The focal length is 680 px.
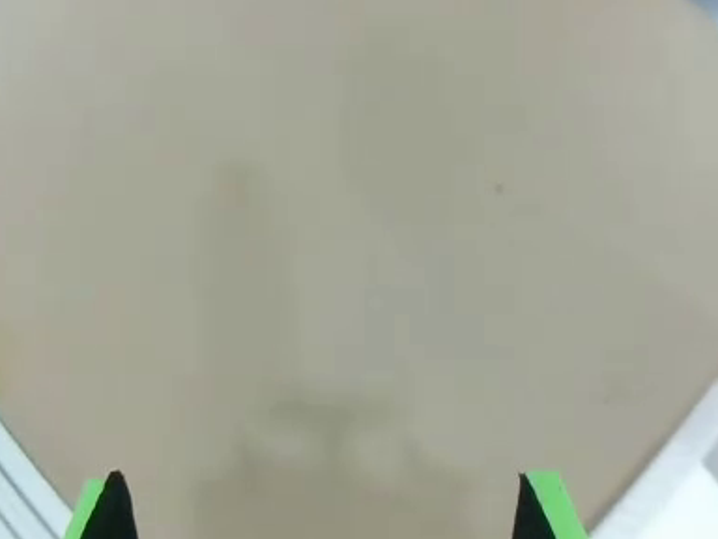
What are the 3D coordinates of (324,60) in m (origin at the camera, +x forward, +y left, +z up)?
(0.463, 0.024, 0.147)

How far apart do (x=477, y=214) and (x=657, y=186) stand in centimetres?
13.9

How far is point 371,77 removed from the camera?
18.16 inches

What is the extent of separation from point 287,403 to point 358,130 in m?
0.19

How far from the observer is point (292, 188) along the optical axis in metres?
0.44

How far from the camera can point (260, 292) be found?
42.5 cm

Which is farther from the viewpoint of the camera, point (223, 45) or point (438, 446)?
point (223, 45)

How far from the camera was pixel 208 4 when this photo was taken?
471 mm

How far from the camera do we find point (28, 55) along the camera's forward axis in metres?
0.46

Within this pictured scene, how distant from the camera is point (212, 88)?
0.46 m

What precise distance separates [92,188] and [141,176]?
0.04m

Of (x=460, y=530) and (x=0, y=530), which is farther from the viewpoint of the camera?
(x=0, y=530)

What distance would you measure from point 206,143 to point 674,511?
0.40 meters

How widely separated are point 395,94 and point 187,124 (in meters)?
0.14

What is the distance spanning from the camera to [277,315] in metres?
0.42

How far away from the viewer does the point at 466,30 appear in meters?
0.47

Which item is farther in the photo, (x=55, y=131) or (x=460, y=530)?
(x=55, y=131)

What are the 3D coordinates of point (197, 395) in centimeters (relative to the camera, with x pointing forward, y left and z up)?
(40.8, 10.1, -7.8)

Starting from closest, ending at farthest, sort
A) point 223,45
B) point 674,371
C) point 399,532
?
point 399,532, point 674,371, point 223,45

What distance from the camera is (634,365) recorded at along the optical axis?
423 millimetres

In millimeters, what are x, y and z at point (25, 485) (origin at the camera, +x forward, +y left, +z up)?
(513, 287, -184)

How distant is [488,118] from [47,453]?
1.222ft

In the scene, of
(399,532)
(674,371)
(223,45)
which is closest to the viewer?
(399,532)
